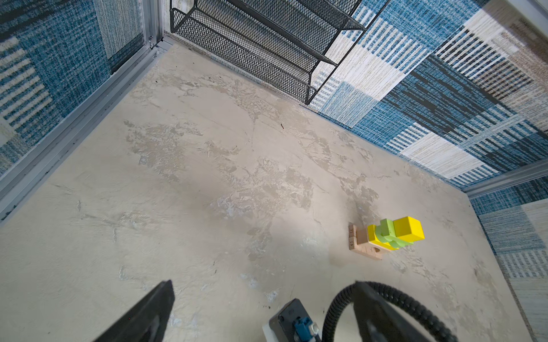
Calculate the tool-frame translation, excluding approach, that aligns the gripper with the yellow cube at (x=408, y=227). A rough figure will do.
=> The gripper should go 10 inches to the right and 6 inches down.
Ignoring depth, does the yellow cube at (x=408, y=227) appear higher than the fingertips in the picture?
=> Yes.
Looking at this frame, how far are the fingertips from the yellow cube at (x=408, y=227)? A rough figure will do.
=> 14 inches in a straight line.
